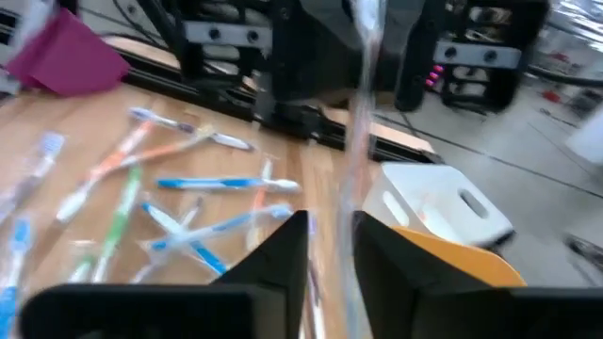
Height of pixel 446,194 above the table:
46 millimeters
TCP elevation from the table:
214 millimeters
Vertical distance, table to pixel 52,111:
0 millimeters
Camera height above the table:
286 millimeters
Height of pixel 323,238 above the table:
0 millimeters
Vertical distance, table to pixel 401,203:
70 millimeters
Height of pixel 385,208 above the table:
44 millimeters
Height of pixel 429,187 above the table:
47 millimeters
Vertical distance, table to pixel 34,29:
65 millimeters
